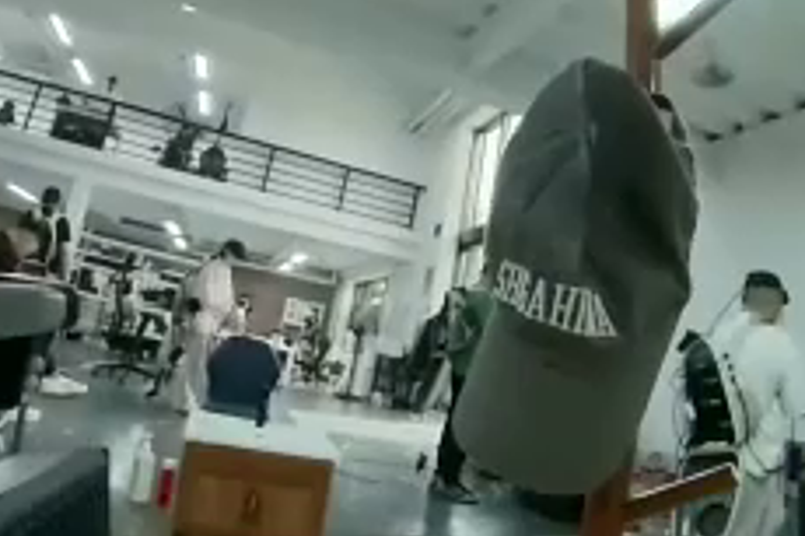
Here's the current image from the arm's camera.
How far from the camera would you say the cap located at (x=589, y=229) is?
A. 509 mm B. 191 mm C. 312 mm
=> C. 312 mm
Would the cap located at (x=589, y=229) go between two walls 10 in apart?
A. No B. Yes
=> B. Yes
